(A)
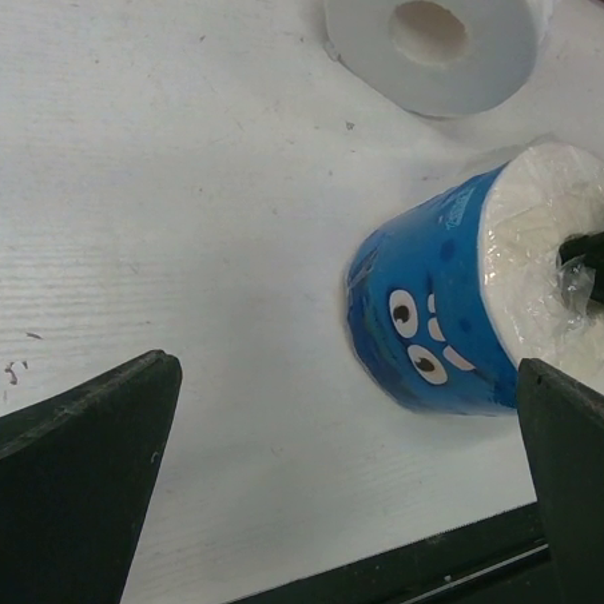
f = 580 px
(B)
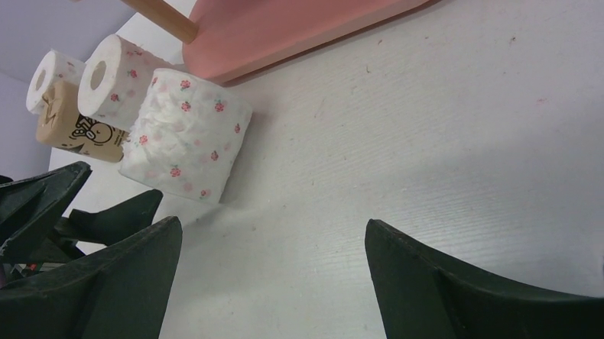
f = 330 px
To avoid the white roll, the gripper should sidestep right.
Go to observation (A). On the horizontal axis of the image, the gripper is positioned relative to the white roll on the left.
